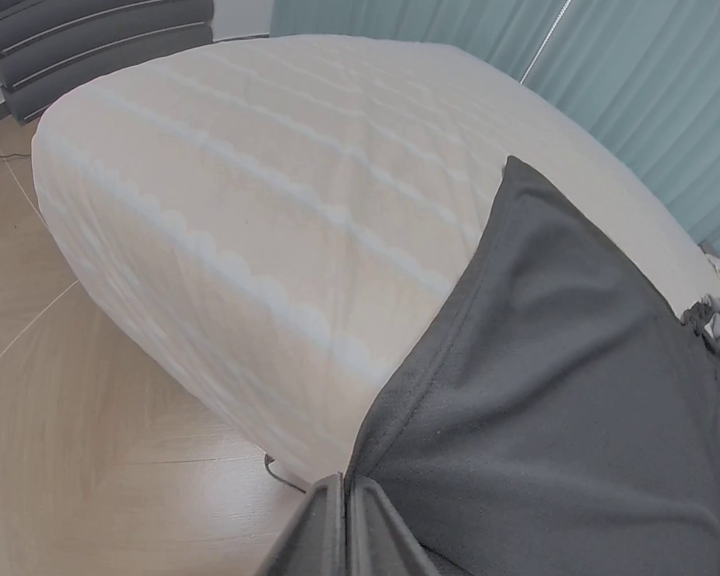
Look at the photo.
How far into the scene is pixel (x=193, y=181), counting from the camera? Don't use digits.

one hundred ninety-three millimetres

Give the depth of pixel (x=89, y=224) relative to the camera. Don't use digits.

two hundred fifteen millimetres

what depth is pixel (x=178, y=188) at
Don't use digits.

one hundred eighty-seven millimetres

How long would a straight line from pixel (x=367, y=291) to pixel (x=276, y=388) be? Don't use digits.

eighty-eight millimetres

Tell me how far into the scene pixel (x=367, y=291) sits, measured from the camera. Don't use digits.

one hundred seventy-eight millimetres

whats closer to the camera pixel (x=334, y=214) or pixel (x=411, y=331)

pixel (x=411, y=331)

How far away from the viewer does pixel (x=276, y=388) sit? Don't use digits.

one hundred eighty-three millimetres

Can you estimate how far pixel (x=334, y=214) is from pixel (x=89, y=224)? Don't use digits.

two hundred thirty-six millimetres

